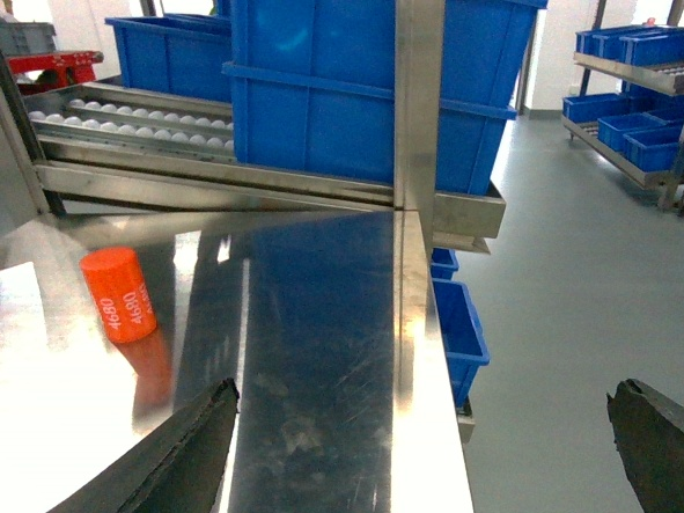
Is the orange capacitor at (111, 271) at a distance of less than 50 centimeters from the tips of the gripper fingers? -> Yes
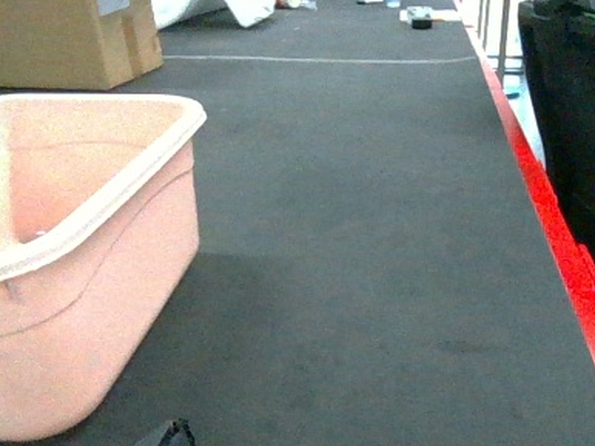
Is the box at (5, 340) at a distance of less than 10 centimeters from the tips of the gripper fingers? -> No
